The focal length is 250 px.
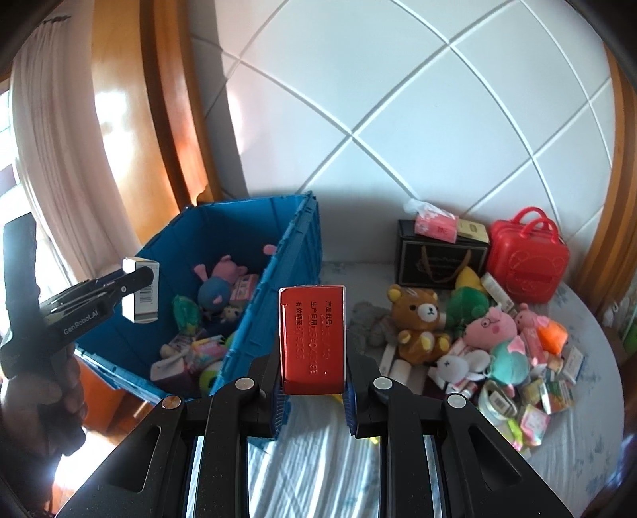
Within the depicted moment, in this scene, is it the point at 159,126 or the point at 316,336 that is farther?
the point at 159,126

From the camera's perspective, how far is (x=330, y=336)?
0.304ft

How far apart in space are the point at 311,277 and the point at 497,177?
0.644 m

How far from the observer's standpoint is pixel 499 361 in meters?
0.373

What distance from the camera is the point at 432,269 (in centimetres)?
65.0

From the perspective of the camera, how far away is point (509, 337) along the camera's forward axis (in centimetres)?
38.8

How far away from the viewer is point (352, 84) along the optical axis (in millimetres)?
505

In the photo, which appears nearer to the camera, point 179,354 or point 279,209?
point 179,354

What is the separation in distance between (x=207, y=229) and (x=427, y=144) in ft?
2.339

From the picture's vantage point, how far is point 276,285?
14.02 inches

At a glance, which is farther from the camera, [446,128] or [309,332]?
[446,128]

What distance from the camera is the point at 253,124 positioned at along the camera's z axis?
620mm

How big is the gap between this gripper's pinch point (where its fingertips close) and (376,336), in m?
0.453

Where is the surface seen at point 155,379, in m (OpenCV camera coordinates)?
(-0.340, 0.230, 0.402)

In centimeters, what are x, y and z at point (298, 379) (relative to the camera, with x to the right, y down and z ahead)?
(-0.7, 4.3, 8.9)

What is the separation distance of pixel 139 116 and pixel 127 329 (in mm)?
610

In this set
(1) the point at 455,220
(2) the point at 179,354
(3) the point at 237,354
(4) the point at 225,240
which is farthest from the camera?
(4) the point at 225,240

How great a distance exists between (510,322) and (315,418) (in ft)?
1.569

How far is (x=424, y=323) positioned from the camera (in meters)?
0.485

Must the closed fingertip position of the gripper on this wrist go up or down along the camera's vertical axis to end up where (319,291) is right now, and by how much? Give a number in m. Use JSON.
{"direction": "up", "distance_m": 0.028}

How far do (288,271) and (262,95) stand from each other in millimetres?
543

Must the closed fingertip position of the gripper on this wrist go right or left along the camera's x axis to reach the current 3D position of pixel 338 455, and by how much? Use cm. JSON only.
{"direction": "right", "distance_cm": 4.5}

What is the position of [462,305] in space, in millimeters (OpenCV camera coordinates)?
(376, 88, 537)

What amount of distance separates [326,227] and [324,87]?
1.459 ft

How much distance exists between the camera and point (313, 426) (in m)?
0.432

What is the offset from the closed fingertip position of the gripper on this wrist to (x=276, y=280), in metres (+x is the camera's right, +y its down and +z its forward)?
(-0.059, -0.023, 0.233)

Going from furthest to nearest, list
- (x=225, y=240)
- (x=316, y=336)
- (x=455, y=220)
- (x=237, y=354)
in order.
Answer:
1. (x=225, y=240)
2. (x=455, y=220)
3. (x=237, y=354)
4. (x=316, y=336)
